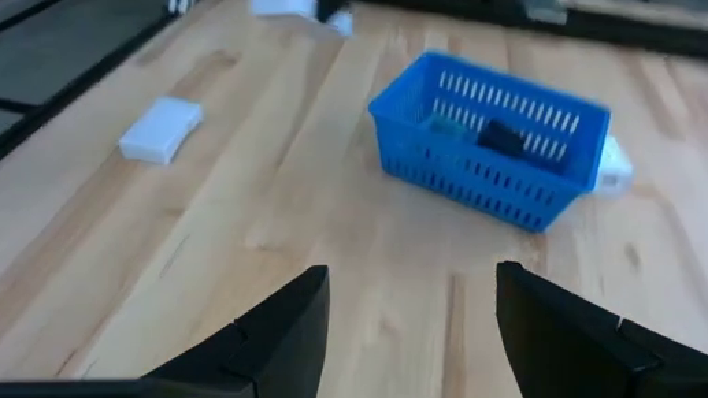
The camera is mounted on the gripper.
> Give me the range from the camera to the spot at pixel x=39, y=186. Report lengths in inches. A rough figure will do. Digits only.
12
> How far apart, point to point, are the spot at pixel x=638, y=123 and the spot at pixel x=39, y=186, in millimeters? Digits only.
508
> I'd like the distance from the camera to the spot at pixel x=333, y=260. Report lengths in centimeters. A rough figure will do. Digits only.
28
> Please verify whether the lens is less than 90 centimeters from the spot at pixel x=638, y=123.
yes
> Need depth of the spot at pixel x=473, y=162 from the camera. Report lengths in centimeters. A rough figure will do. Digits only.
29
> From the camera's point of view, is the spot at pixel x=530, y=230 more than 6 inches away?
yes
